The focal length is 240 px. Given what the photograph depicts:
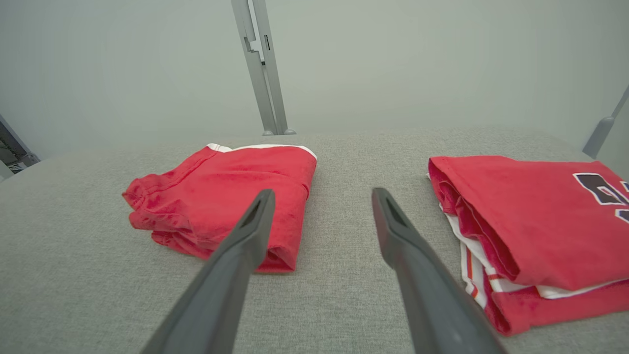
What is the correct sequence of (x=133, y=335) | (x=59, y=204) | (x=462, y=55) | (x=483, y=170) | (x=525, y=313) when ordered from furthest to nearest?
(x=462, y=55) → (x=59, y=204) → (x=483, y=170) → (x=133, y=335) → (x=525, y=313)

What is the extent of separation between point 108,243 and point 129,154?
25.1 cm

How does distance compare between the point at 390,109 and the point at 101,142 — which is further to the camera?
the point at 101,142

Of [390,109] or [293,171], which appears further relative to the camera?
[390,109]

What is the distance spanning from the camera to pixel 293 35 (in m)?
0.61

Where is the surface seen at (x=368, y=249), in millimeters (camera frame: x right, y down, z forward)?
(51, 68, 226)

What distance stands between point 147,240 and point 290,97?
1.807 feet

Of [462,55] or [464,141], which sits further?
[462,55]

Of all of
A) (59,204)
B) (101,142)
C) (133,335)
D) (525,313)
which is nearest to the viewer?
(525,313)

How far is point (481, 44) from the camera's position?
58.3cm

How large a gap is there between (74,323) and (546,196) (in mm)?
440

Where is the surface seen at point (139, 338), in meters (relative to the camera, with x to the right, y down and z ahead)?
(-0.137, 0.129, 0.186)

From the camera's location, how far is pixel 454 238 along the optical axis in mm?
227

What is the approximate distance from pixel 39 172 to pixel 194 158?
0.41m

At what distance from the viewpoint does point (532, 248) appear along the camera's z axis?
17.0 centimetres

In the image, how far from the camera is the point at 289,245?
0.645ft

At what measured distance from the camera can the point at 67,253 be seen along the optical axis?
10.24 inches

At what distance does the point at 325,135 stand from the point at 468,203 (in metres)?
0.26

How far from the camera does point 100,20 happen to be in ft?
2.06

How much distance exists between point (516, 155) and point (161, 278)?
45.4cm

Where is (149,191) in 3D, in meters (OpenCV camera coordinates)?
(-0.143, 0.014, 0.212)

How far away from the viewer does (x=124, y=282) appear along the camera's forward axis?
224 millimetres

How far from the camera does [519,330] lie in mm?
153
